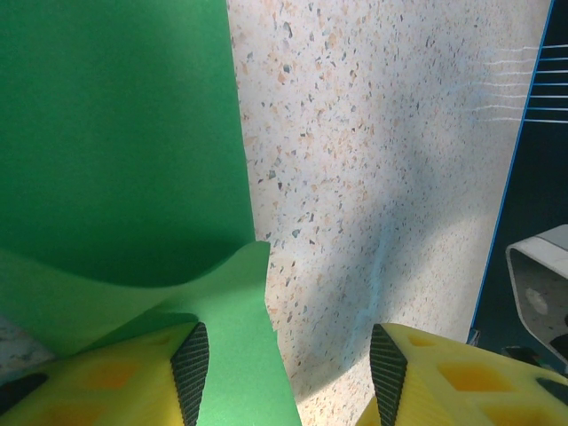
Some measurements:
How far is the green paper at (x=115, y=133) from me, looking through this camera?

67 mm

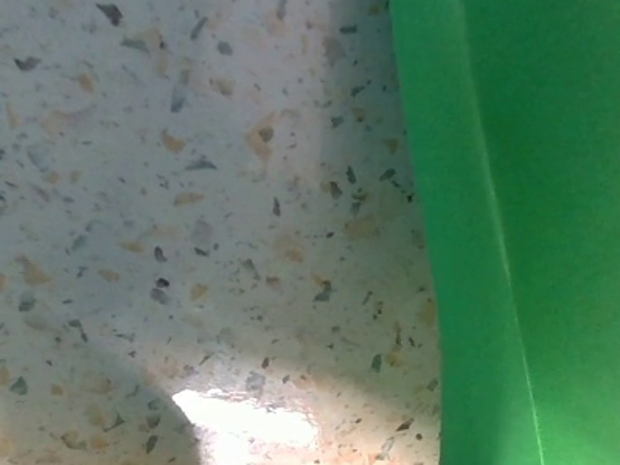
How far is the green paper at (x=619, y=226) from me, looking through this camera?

98 mm

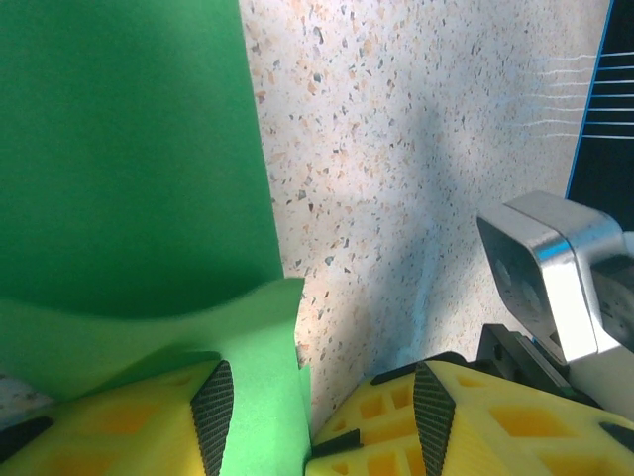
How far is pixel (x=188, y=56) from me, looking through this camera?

75 mm

